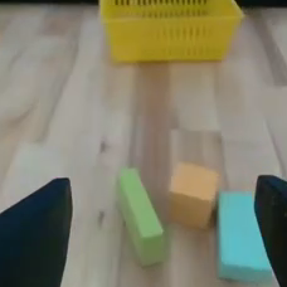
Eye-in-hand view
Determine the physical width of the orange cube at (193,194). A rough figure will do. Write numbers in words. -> Twenty-nine millimetres.
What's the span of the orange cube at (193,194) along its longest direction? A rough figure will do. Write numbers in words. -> Forty-one millimetres.
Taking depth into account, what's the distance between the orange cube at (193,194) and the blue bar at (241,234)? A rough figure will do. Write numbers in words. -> Thirty-nine millimetres.
